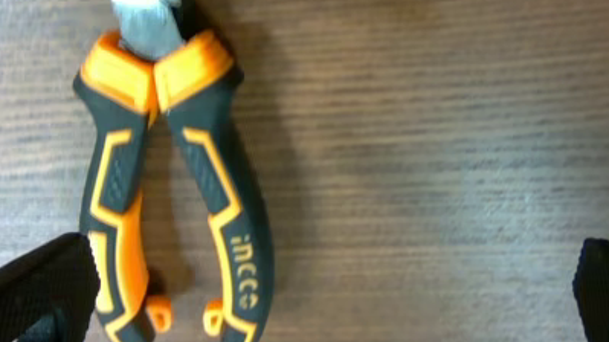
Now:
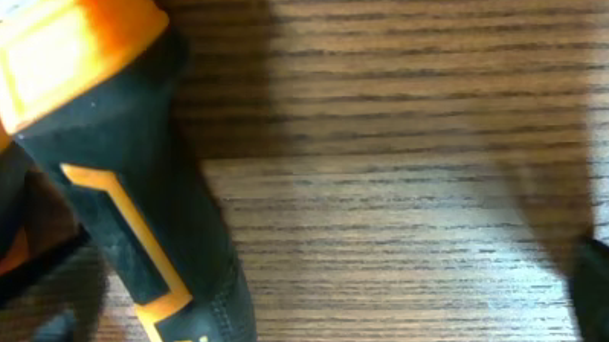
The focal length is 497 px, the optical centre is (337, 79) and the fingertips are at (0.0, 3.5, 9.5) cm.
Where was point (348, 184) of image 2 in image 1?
[328, 158]
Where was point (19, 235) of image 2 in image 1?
[142, 186]
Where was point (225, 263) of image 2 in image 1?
[258, 197]
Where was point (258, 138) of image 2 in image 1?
[276, 128]
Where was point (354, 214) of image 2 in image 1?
[332, 177]
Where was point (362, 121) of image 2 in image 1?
[334, 117]
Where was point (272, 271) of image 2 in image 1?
[283, 219]
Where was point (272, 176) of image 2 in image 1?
[283, 153]
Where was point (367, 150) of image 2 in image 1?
[338, 135]
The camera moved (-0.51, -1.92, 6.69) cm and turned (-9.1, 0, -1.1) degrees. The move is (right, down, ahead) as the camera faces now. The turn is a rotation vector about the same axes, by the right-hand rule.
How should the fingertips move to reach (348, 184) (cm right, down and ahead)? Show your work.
Same point in image 1: (328, 158)
Lens distortion: small
Without the rotation = (328, 158) rotated by (9.1, 0, 1.1) degrees = (327, 78)
Disparity in y = 78 - 184 = -106 px
Pixels from centre = 78 - 79 = -1 px
Depth = (focal length × move down - pixels from centre × move ahead) / disparity = (497 × (-1.92) - (-1) × 6.69) / (-106) = (-954.24 - (-6.69)) / (-106) = -947.55 / (-106) = 8.9 cm
Right of the camera = (x - centre x) × depth / focal length = (348 - 337) × 8.9 / 497 = 0.2 cm
Down from the camera = (y - centre y) × depth / focal length = (184 - 79) × 8.9 / 497 = 1.9 cm
Offset = (right, down, depth) - fingertips = (0.2, 1.9, 8.9) - (0.0, 3.5, 9.5) = (0.2, -1.6, -0.6) cm
If I closed now, would that point be between the fingertips? maybe
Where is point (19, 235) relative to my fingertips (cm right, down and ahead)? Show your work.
Same point in image 1: (142, 186)
Lens distortion: small
Without the rotation = (142, 186) rotated by (9.1, 0, 1.1) degrees = (145, 102)
Disparity in y = 102 - 235 = -133 px
Pixels from centre = 102 - 79 = 23 px
Depth = (focal length × move down - pixels from centre × move ahead) / disparity = (497 × (-1.92) - 23 × 6.69) / (-133) = (-954.24 - 153.87) / (-133) = -1108.11 / (-133) = 8.3 cm
Right of the camera = (x - centre x) × depth / focal length = (19 - 337) × 8.3 / 497 = -5.3 cm
Down from the camera = (y - centre y) × depth / focal length = (235 - 79) × 8.3 / 497 = 2.6 cm
Offset = (right, down, depth) - fingertips = (-5.3, 2.6, 8.3) - (0.0, 3.5, 9.5) = (-5.3, -0.9, -1.2) cm
If I closed now, would that point be between the fingertips? no
